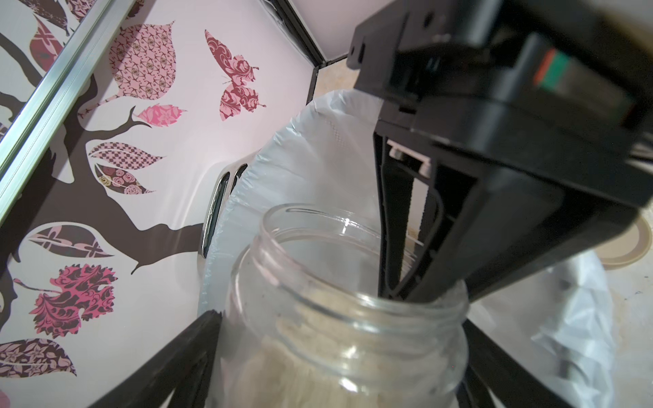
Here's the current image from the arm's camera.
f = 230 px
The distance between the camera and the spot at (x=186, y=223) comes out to four hundred thirty-nine millimetres.
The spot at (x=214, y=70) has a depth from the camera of five hundred nine millimetres.
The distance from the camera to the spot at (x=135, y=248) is three hundred seventy millimetres.
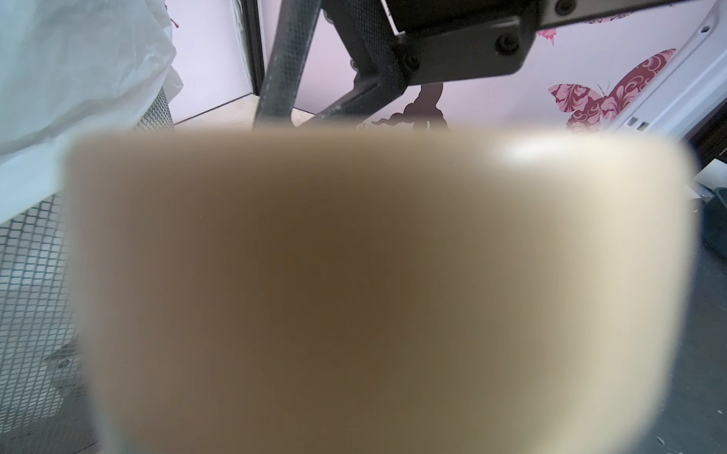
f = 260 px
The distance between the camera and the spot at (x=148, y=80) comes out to one hundred thirty-nine millimetres.
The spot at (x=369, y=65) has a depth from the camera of ninety-eight millimetres.
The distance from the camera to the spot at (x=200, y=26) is six hundred millimetres.
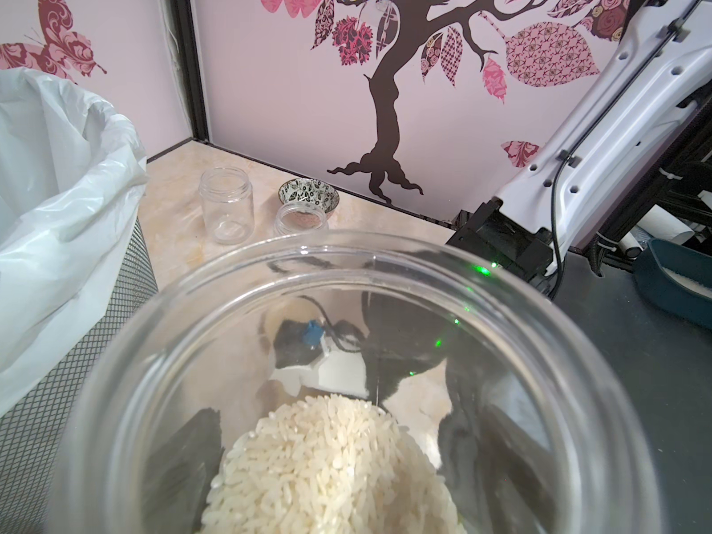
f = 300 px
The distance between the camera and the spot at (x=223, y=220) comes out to four hundred eighty-two millimetres.
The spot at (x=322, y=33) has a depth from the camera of six hundred six millimetres.
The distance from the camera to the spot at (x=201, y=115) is seven hundred eighty-three millimetres.
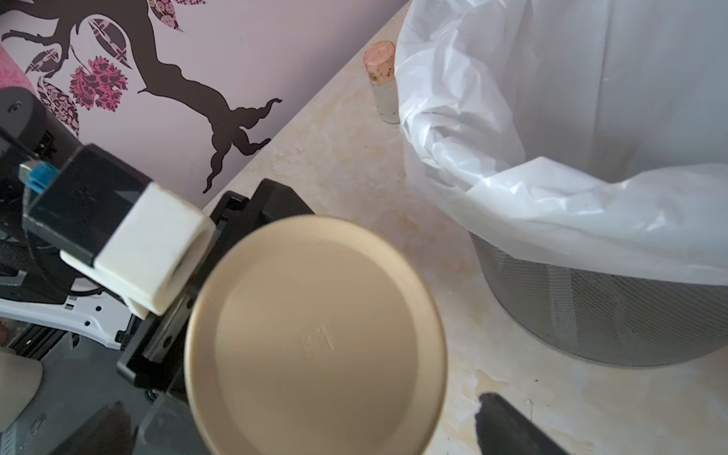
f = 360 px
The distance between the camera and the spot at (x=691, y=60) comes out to two hundred ninety-five millimetres.
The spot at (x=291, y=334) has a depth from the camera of one hundred seven millimetres.
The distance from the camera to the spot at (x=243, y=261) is one hundred twelve millimetres.
